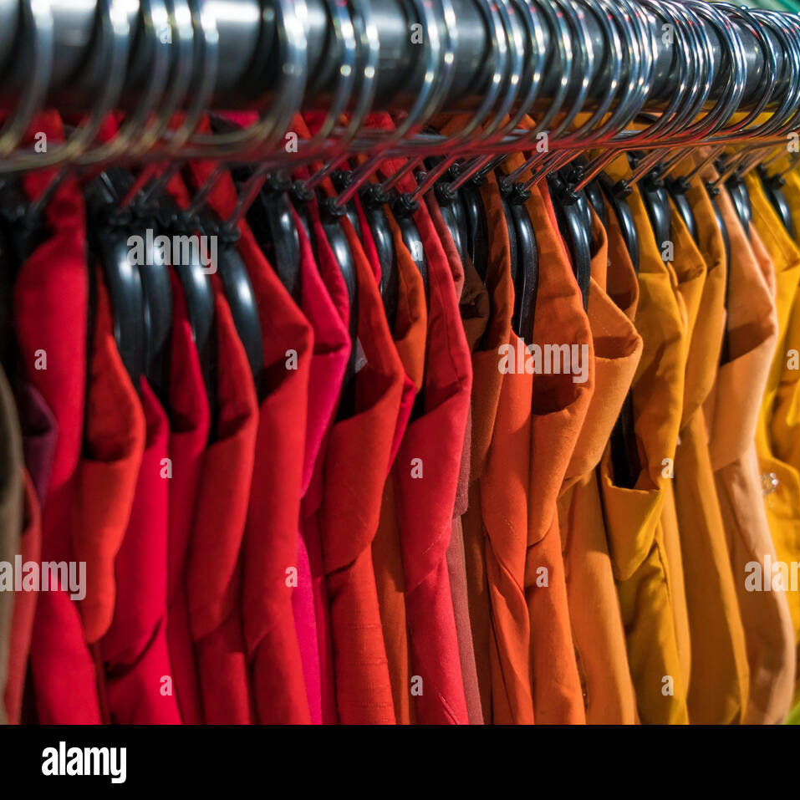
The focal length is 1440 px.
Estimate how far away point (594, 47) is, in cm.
71.0
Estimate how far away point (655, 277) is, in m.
0.831
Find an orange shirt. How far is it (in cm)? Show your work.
Location: (702, 499)
Opposite edges: (689, 160), (715, 721)
Size in pixels = sqrt((715 - 689)**2 + (721 - 160)**2) = 562 px
Physical size ~ 35.0 cm
Distance = focal length * physical size / size in pixels = 1440 * 35.0 / 562 = 89.7 cm
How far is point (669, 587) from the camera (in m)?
0.876
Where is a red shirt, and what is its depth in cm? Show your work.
Location: (65, 400)
Opposite edges: (53, 113), (65, 722)
Size in pixels = sqrt((65 - 53)**2 + (722 - 113)**2) = 609 px
Physical size ~ 27.3 cm
Distance = focal length * physical size / size in pixels = 1440 * 27.3 / 609 = 64.6 cm
